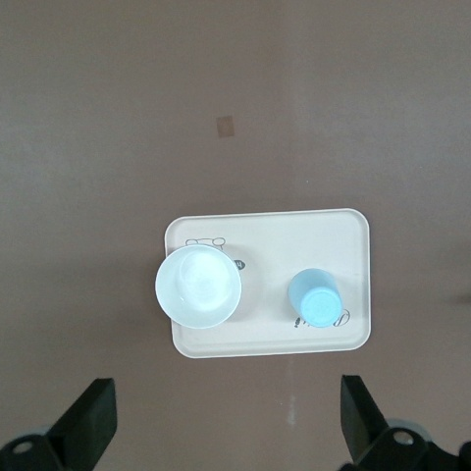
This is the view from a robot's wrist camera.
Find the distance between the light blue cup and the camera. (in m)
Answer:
roughly 0.496 m
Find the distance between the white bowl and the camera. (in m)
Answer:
roughly 0.568 m
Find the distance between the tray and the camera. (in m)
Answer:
roughly 0.573 m
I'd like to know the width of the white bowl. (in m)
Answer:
roughly 0.119 m
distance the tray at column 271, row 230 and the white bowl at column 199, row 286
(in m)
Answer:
roughly 0.136 m
